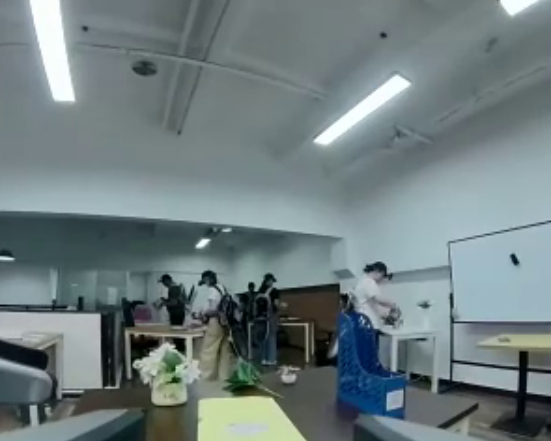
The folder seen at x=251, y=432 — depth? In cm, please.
From where the picture was taken, the folder seen at x=251, y=432 is about 52.5 cm away.
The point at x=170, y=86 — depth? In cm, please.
From where the picture was taken, the point at x=170, y=86 is about 283.7 cm away.
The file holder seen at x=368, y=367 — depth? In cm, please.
From where the picture was taken, the file holder seen at x=368, y=367 is about 83.4 cm away.
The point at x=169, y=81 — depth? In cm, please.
From where the picture was taken, the point at x=169, y=81 is about 293.3 cm away.
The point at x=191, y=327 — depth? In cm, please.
From where the picture was taken, the point at x=191, y=327 is about 343.0 cm away.
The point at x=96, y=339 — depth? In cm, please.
From where the picture was taken, the point at x=96, y=339 is about 251.7 cm away.
